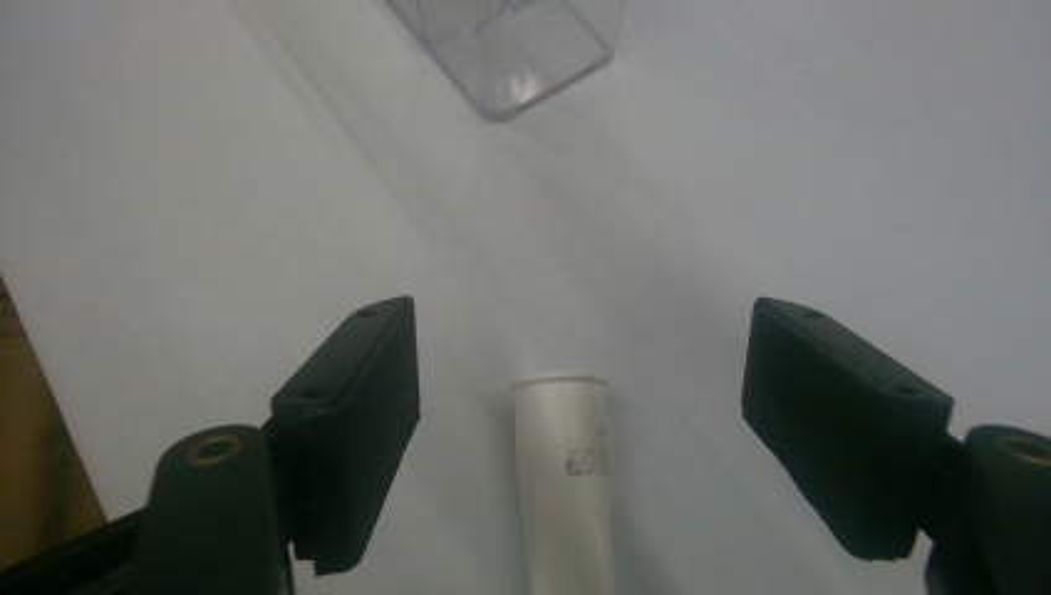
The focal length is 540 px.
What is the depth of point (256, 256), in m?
0.169
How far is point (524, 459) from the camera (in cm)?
13.3
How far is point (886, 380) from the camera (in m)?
0.070
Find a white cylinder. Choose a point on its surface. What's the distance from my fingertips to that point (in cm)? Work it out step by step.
Where the fingertips would meet: at (567, 328), depth ≈ 11.2 cm
White cylinder: at (558, 402), depth ≈ 13.5 cm
Ahead = object depth - fingertip depth = 13.5 - 11.2 = 2.3 cm
Right of the fingertips ≈ 0.0 cm
Down from the fingertips ≈ 2.0 cm
Straight-line distance = √(ahead² + right² + down²) = √(2.3² + 0.0² + 2.0²) = 3.0 cm
